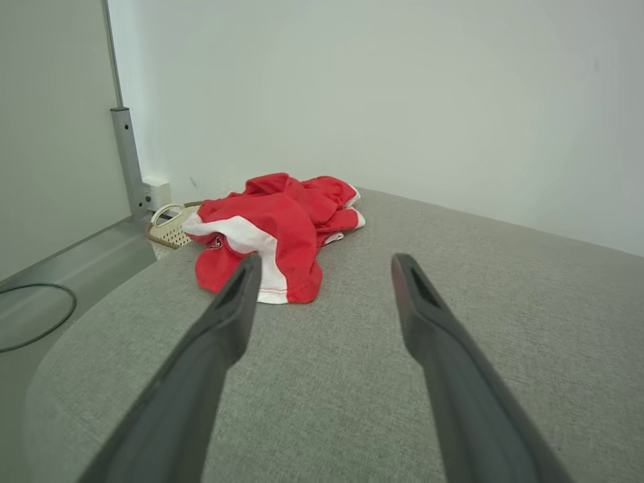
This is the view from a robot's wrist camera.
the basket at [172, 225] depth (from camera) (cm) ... 84
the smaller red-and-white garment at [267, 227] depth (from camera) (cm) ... 30
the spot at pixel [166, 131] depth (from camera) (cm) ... 86
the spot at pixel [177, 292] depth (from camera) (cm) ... 30
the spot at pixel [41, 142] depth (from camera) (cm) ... 65
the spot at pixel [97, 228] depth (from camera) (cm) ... 82
